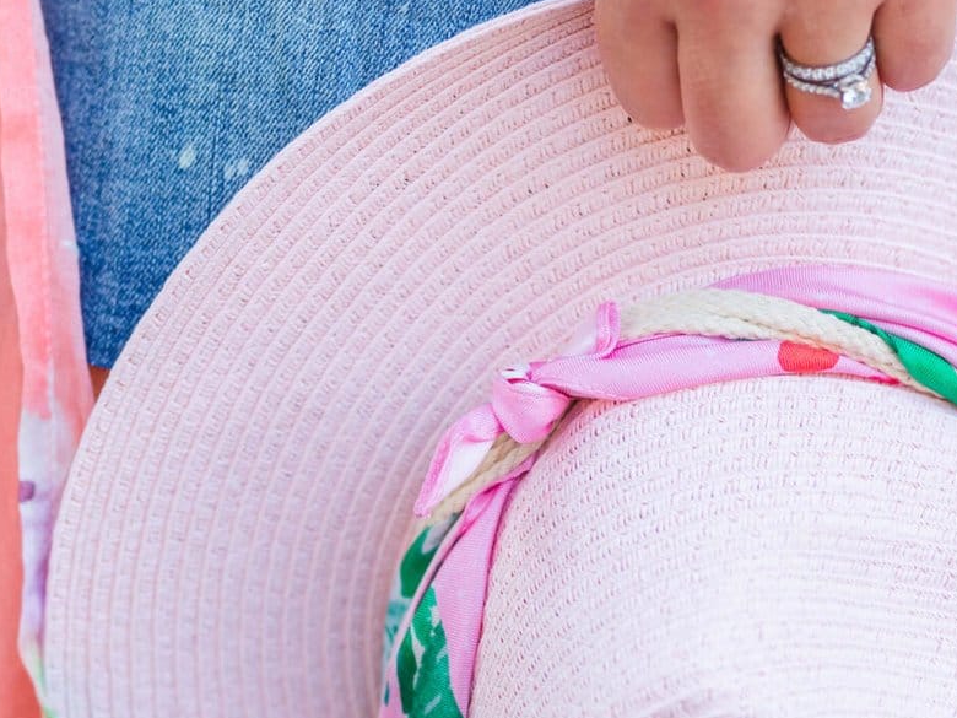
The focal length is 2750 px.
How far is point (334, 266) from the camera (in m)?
0.592
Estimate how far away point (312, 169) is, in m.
0.581
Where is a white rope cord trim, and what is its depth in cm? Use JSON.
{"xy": [708, 323], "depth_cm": 56.8}
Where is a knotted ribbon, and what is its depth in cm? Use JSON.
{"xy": [749, 350], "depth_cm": 56.2}
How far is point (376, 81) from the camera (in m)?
0.578
